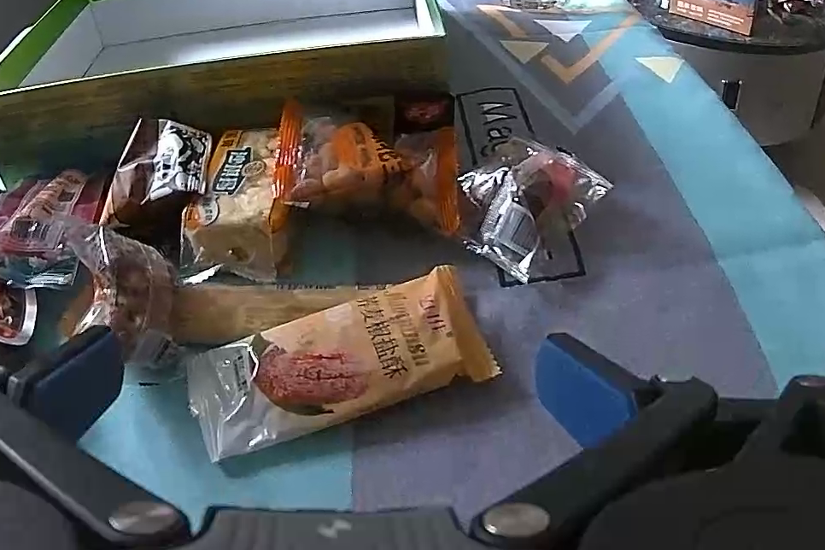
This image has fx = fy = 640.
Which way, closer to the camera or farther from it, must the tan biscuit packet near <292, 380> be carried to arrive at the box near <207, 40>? farther
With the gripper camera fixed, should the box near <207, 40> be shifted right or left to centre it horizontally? right
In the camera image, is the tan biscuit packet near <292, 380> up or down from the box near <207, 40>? down
